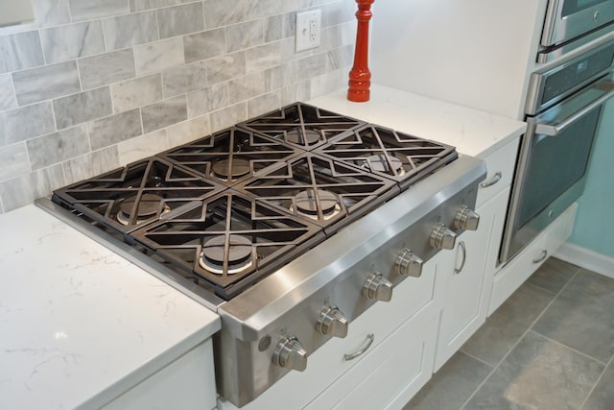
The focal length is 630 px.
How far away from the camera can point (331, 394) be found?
1404 millimetres

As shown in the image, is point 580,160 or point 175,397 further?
point 580,160

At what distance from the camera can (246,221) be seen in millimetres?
1316

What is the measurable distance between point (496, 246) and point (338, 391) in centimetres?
86

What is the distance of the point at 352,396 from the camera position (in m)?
1.51

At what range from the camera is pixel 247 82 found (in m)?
1.75

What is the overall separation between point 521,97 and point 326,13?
2.08ft

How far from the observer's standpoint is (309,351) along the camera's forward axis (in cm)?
117

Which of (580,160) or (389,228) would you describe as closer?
(389,228)

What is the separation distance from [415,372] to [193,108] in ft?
3.18

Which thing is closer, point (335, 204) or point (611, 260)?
point (335, 204)

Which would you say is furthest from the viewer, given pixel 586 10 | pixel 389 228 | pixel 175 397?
pixel 586 10

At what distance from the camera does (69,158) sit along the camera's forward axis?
4.58 ft

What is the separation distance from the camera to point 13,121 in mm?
1271

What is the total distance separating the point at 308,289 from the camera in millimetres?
1088

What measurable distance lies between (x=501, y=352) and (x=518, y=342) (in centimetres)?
10

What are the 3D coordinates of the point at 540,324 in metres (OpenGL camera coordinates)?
(0.90, -0.46, -2.44)

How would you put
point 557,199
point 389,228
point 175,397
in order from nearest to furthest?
point 175,397 < point 389,228 < point 557,199

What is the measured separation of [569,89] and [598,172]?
2.30ft

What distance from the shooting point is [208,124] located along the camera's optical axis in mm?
1688

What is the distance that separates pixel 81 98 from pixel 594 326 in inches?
80.4

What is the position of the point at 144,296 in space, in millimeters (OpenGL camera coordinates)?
(-276, -154, -1067)

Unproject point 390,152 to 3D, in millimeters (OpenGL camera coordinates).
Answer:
(216, 135, -1617)
